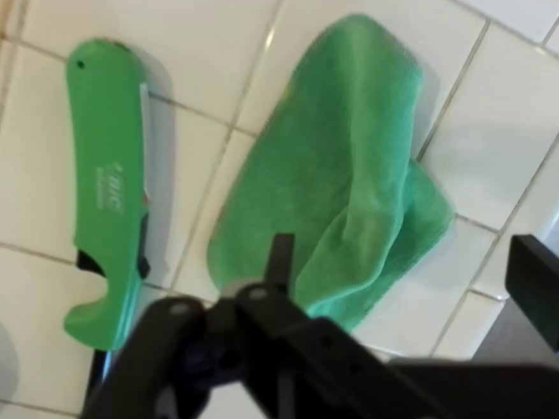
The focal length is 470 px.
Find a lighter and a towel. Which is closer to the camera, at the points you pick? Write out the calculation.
Lighter: at (106, 177), depth ≈ 24.5 cm
Towel: at (317, 183), depth ≈ 27.5 cm
Depths: 24.5 < 27.5
Closer to the camera: lighter
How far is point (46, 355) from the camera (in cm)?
29.7
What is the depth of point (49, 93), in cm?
24.3
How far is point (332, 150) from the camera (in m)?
0.27
